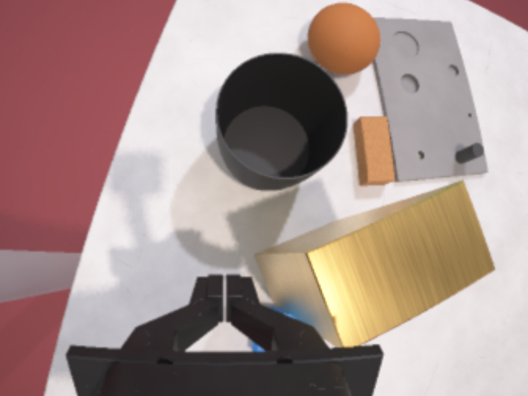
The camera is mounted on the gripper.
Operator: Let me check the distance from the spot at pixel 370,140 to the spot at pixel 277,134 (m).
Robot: 0.081 m.
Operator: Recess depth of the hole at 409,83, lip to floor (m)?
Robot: 0.007 m.
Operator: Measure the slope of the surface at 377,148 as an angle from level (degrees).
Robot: 0°.
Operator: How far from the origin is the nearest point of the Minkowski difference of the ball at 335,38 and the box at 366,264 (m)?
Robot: 0.127 m.
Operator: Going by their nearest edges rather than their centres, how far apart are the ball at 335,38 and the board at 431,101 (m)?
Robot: 0.013 m.
